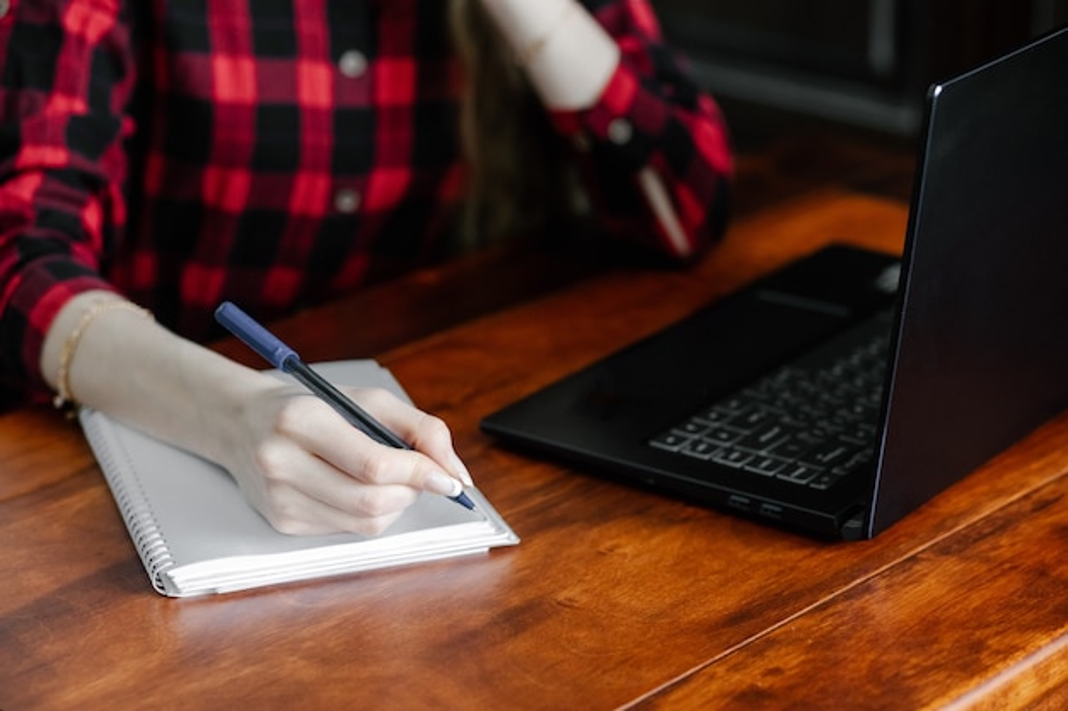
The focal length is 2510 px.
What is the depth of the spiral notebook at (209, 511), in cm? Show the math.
Endpoints: (81, 412), (516, 541)
True span ≈ 20.4 cm
Apparent span = √((516 − 81)² + (541 − 412)²) = 454 px
Distance from the camera = focal length × true span ÷ apparent span = 2510 × 20.4 ÷ 454 = 112.8 cm
